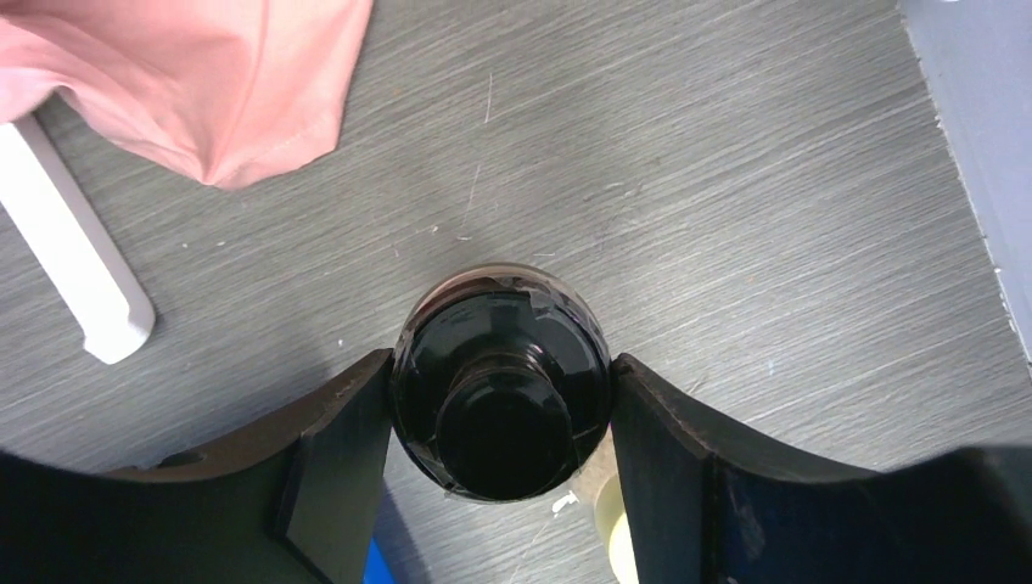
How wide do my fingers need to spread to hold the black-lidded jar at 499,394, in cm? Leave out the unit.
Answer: 5.3
